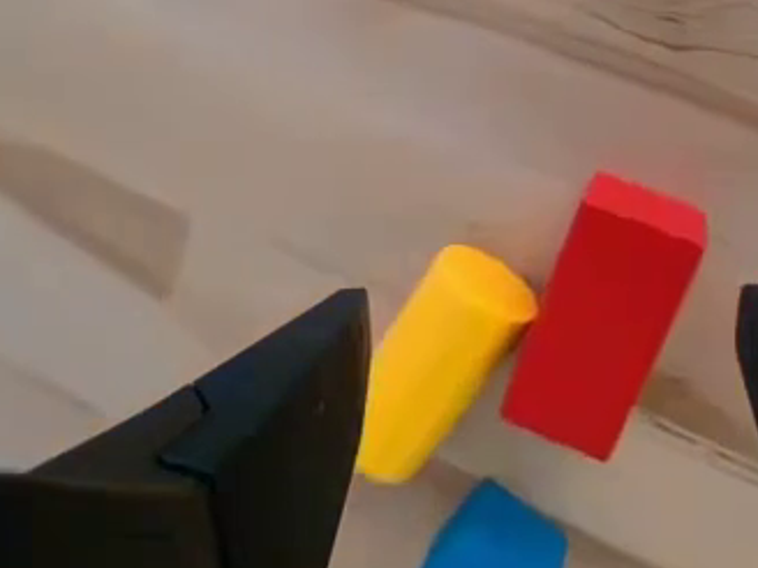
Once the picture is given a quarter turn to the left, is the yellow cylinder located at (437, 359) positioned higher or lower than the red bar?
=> lower
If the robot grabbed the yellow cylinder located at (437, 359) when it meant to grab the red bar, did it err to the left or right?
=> left
